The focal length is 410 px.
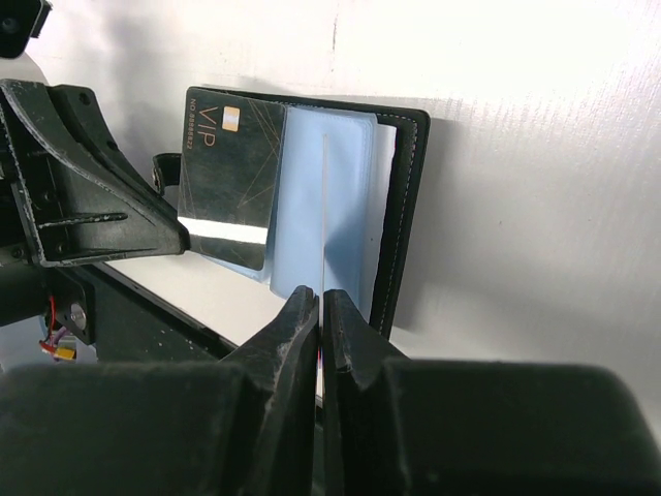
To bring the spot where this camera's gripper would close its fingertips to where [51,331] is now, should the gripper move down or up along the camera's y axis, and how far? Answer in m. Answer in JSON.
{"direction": "down", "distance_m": 0.073}

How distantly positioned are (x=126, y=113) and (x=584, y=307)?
305 millimetres

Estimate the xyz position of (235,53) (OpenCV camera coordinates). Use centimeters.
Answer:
(-5.0, -10.4, 21.8)

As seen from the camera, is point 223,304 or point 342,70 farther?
point 223,304

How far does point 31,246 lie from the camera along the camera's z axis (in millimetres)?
226

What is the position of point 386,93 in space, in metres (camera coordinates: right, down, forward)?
(0.025, -0.065, 0.173)

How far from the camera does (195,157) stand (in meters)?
0.209

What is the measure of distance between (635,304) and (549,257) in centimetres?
3.0

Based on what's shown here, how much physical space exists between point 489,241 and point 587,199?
37mm

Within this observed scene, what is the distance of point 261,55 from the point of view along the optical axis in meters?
0.208

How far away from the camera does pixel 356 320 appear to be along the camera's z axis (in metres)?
0.105

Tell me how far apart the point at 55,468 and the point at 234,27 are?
0.755ft

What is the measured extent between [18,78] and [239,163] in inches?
5.31

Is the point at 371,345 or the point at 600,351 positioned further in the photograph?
the point at 600,351

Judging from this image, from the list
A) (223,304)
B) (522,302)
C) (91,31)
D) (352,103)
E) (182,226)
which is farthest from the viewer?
(91,31)

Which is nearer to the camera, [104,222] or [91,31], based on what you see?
[104,222]

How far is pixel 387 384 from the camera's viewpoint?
1.32 inches

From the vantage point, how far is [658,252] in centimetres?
13.1

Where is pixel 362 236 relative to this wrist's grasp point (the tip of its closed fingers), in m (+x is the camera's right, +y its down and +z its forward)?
(0.017, -0.022, 0.021)

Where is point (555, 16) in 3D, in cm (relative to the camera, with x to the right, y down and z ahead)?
(7.6, -7.6, 13.3)

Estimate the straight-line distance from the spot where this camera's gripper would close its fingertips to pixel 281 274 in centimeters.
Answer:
5.9

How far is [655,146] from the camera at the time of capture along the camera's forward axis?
12.5 centimetres

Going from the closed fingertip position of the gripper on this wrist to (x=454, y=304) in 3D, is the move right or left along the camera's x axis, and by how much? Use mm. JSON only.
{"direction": "right", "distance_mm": 58}

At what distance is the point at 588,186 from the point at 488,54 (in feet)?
0.194

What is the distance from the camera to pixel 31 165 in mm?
215

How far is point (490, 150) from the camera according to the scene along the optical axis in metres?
0.154

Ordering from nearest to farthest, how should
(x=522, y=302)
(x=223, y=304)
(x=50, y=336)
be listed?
(x=522, y=302), (x=223, y=304), (x=50, y=336)
